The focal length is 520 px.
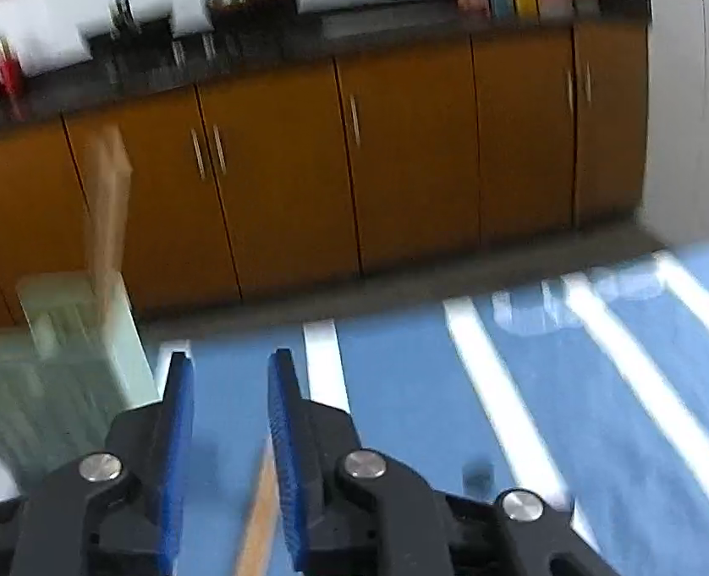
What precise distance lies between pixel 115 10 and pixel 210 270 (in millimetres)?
832

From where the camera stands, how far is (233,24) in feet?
4.619

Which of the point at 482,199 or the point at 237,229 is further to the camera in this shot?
the point at 482,199

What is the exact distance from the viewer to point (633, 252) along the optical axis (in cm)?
168.7

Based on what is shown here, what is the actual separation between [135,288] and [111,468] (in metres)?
1.548

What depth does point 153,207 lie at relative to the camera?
53.86 inches

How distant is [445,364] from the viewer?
42.7 cm

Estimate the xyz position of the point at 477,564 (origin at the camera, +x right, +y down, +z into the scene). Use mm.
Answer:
(22, 44, 74)

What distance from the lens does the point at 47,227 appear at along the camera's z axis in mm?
1307

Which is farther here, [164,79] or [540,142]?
[540,142]

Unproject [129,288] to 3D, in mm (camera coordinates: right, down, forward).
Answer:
(-681, 6, 1484)

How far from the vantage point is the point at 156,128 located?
1259mm

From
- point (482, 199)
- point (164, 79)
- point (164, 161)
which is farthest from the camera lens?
point (482, 199)

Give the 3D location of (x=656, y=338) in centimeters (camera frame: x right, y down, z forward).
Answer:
(28.2, 5.1, 42.0)

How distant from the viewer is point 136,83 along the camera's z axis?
1208 mm

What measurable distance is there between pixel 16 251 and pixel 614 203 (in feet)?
6.765

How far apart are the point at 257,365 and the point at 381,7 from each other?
5.677ft

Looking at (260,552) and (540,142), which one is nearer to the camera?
(260,552)

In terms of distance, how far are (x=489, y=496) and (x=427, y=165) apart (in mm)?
1303

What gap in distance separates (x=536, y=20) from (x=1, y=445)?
1662mm

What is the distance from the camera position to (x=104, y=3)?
1.488 meters

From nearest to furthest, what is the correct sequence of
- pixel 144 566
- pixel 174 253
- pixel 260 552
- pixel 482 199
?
pixel 144 566 → pixel 260 552 → pixel 174 253 → pixel 482 199

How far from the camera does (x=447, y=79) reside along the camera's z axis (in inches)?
54.91
